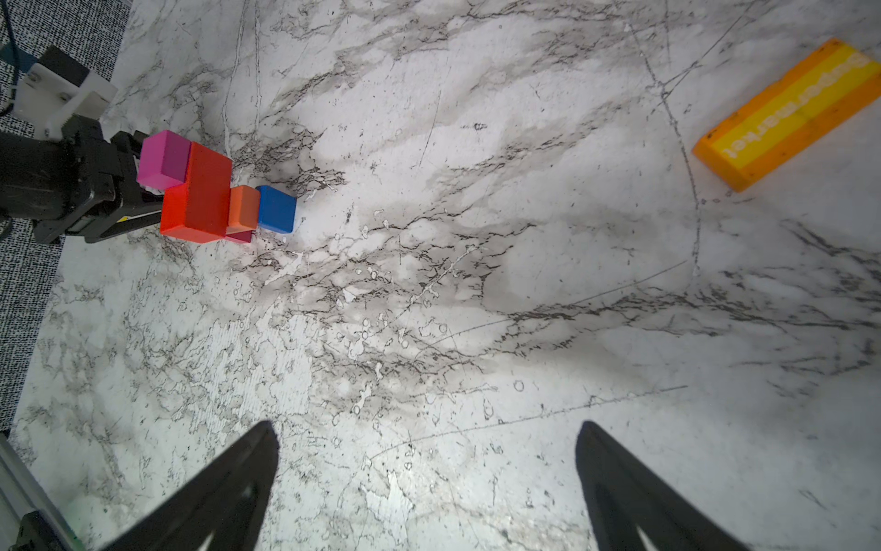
> Loading items starting from the right side of the image, is the orange-and-yellow brick seen at [787, 114] loaded after or before the orange block seen at [243, 207]?
(A) after
(B) before
B
> If a flashlight at the orange-and-yellow brick seen at [787, 114] were aimed straight at the magenta block seen at [161, 160], which way across the photo would its beam point, left or right?
(A) right
(B) left
B
> If the camera faces along -z, as in OpenGL, which would have the smaller z coordinate, the magenta block seen at [161, 160] or the orange-and-yellow brick seen at [787, 114]?
(A) the magenta block
(B) the orange-and-yellow brick
A
> If someone wants the gripper to touch the blue block seen at [276, 210], which way, right or left, should they move it in the camera's view?
(A) right
(B) left
B
